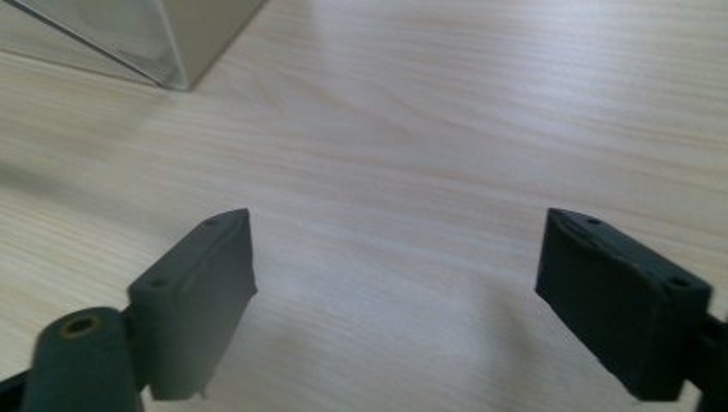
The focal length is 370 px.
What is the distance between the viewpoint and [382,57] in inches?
7.16

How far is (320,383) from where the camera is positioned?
107 millimetres

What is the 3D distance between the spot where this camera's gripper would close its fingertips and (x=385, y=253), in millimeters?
18

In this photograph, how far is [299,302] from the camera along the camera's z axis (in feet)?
0.39

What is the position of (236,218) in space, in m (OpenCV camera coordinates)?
(-0.030, 0.003, 0.088)

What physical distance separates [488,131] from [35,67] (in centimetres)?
22.4

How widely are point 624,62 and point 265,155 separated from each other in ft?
0.56

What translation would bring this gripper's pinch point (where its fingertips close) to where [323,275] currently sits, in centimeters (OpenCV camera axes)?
(-2.2, 1.7, 1.2)

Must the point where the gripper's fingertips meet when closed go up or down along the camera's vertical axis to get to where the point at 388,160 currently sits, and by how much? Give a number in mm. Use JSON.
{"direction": "up", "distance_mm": 24}

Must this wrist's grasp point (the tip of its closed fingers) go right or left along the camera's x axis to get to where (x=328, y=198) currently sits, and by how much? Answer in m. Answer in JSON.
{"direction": "left", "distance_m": 0.022}

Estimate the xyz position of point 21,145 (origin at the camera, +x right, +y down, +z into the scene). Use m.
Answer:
(-0.147, -0.026, 0.160)

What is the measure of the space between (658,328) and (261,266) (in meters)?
0.11

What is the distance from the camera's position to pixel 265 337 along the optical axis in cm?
11.4

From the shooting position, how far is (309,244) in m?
0.13

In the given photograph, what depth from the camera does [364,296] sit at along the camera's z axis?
0.12 metres

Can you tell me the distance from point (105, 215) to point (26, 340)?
4.7 centimetres

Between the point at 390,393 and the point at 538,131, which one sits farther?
the point at 538,131

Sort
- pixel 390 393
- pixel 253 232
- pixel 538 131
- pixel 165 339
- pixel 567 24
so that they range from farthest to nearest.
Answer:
pixel 567 24
pixel 538 131
pixel 253 232
pixel 390 393
pixel 165 339

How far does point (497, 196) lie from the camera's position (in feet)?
0.45

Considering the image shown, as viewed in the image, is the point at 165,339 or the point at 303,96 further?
the point at 303,96

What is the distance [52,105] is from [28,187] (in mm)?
48

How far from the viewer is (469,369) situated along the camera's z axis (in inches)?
4.22

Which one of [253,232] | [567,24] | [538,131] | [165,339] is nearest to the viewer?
[165,339]

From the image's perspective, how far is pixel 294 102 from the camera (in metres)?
0.17

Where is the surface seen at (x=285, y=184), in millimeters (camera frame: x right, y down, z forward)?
(-30, -8, 144)

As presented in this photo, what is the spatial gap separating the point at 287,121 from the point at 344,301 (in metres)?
0.08

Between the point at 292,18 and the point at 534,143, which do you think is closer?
the point at 534,143
